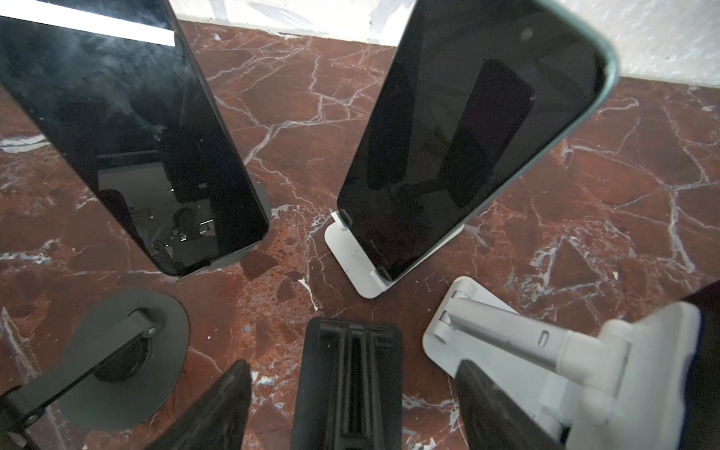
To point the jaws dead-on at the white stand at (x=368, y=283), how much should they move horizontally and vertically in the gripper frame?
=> 1.1 centimeters to the right; 3.6 centimeters down
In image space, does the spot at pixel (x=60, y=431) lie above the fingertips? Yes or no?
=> No
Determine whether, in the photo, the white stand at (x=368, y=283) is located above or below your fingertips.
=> Above
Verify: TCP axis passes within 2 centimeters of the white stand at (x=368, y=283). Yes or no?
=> No
